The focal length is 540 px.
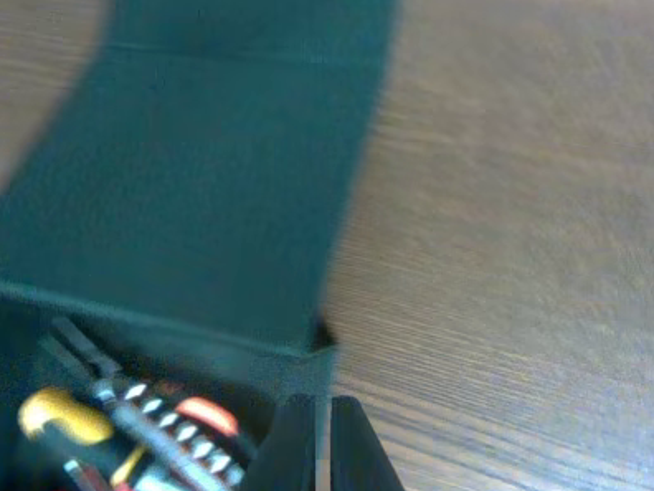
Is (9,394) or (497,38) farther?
(9,394)

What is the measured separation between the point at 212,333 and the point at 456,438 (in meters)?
0.148

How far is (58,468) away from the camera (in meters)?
0.342

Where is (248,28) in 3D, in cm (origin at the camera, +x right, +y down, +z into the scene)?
(-5.1, -14.0, 34.0)

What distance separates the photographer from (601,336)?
283 mm

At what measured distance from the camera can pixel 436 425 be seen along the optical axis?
0.297 meters

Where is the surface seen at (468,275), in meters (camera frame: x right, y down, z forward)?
(0.078, 0.016, 0.300)

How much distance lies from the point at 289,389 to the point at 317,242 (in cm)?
10.2

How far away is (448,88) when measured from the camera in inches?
12.22

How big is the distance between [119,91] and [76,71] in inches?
2.31

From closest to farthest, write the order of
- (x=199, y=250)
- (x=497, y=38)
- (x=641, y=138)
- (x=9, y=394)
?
(x=199, y=250)
(x=641, y=138)
(x=497, y=38)
(x=9, y=394)

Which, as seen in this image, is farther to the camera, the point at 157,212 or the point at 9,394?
the point at 9,394

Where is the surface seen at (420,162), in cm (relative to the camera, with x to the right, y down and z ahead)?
(5.4, -4.8, 31.0)

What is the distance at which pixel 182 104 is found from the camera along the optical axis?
320 millimetres

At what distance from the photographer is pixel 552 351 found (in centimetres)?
28.7

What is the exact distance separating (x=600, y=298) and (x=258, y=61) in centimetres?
24.1

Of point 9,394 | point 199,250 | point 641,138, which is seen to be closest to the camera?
point 199,250

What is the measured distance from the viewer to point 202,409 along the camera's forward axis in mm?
307

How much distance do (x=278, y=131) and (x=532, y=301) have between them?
0.551ft

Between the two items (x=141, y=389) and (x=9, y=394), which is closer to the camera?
(x=141, y=389)

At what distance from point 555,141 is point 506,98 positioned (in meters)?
0.037

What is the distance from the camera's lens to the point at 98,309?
10.03 inches

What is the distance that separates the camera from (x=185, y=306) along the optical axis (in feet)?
0.817
